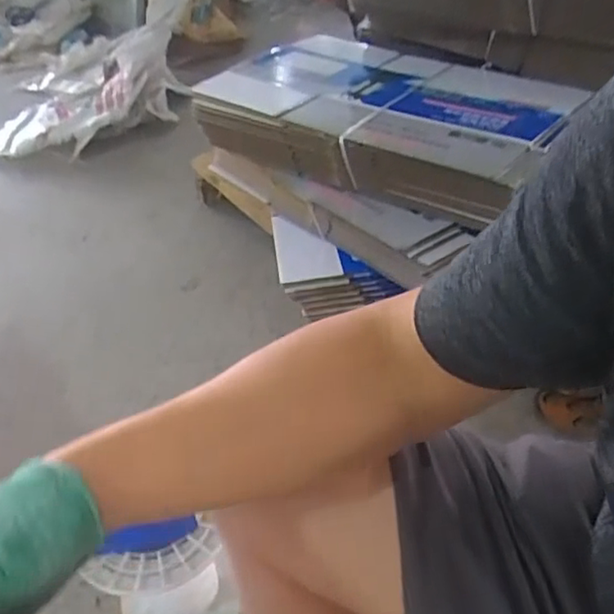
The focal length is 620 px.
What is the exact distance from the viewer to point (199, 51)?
6.991 feet

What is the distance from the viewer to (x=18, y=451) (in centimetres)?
107.1

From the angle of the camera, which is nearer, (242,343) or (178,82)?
(242,343)

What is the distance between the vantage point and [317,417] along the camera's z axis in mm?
384

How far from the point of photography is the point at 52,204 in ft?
4.98

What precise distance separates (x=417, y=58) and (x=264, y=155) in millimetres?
407

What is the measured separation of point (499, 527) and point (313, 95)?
84.5 centimetres

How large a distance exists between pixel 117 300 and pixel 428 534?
38.94 inches

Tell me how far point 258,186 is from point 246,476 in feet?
2.71

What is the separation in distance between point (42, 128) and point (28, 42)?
2.529 ft

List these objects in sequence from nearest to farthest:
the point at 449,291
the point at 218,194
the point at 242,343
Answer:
the point at 449,291, the point at 242,343, the point at 218,194

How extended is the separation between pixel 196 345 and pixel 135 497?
0.94 m

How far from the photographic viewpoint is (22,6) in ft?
7.71

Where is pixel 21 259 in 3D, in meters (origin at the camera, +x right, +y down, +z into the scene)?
(-0.641, -0.108, 1.388)

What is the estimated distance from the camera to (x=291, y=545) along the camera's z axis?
450mm

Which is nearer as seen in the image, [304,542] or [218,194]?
[304,542]

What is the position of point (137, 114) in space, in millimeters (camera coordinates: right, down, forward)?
(-520, -593, 1900)

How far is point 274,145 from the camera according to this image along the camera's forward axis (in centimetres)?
105.1

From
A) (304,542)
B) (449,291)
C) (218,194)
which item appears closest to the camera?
(449,291)

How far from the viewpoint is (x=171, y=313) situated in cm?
130.9

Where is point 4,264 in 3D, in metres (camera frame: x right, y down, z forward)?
(-0.683, -0.097, 1.395)

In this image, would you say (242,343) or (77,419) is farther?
(242,343)

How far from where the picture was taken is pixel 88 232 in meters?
1.46
